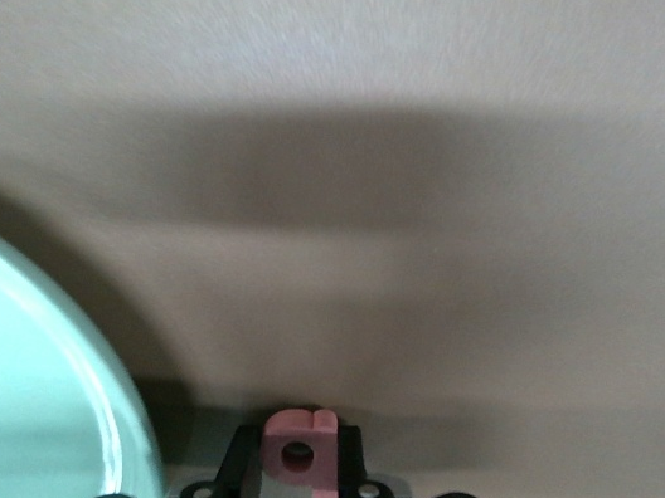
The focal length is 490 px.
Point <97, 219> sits 13.3 centimetres from the camera.
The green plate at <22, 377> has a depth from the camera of 14.0 centimetres.
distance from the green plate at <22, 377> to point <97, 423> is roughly 2.6 centimetres
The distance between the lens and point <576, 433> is 15.8 centimetres.
